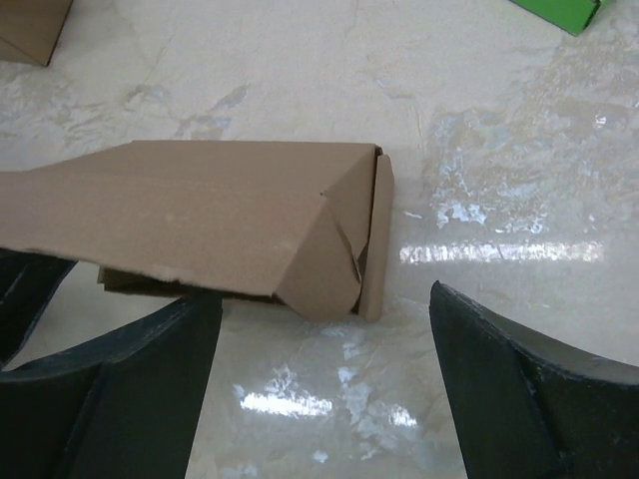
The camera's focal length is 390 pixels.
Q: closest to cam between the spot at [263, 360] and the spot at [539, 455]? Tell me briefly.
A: The spot at [539, 455] is in front.
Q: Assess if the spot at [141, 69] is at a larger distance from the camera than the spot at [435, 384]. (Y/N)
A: Y
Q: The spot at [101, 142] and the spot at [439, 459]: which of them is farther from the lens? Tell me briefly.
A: I think the spot at [101, 142].
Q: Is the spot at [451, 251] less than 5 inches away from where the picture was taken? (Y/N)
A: N
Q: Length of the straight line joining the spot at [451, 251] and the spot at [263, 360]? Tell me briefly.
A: They're about 5.7 inches apart.
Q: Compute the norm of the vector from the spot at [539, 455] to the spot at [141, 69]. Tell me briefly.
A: That's roughly 15.5 inches.
